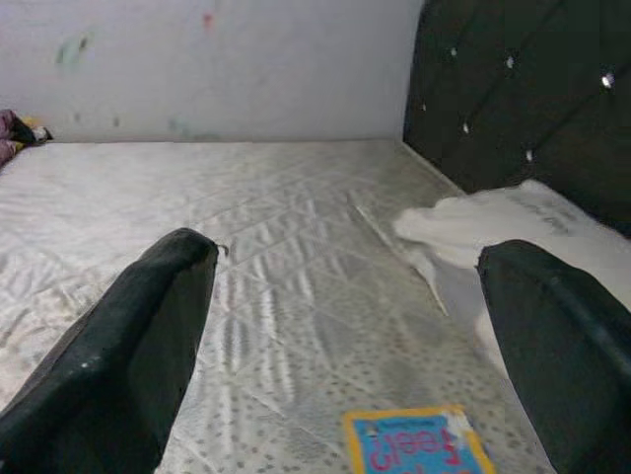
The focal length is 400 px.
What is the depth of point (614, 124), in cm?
67.7
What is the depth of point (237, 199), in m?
1.003
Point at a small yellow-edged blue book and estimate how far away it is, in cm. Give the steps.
Position in the image: (419, 440)
Endpoints: (345, 439), (479, 439)
Span in the image = 479 - 345 = 134 px
Real span ~ 16.3 cm
Depth = focal length * real span / span in the image = 400 * 16.3 / 134 = 48.7 cm
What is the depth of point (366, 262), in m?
0.800
